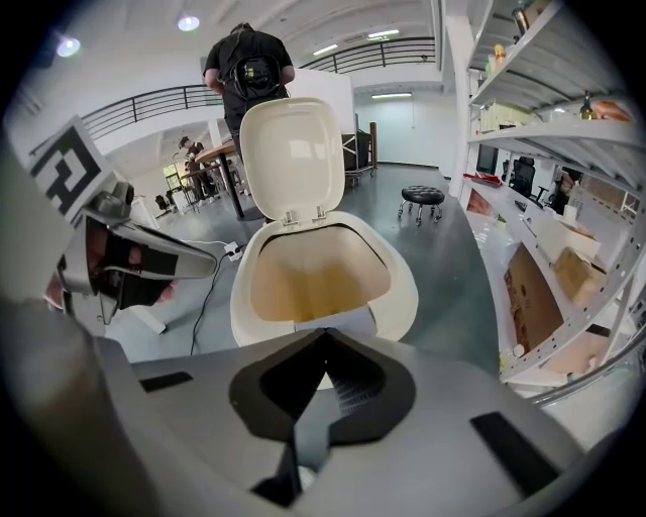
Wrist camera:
Query: Which is the more faraway one, the surface at x=242, y=246 or the surface at x=246, y=160?
Result: the surface at x=242, y=246
Query: How far into the scene is the surface at x=394, y=129, counting from the camera?
Result: 353.3 cm
Query: Who's closer to the camera, the surface at x=302, y=192 or the surface at x=431, y=179?
Result: the surface at x=302, y=192
Query: From this vantage point, how far off is the surface at x=293, y=145?
Result: 25.6 cm
Query: How far away does the surface at x=294, y=182 sit from the point where this was shot?
Result: 28.8 cm
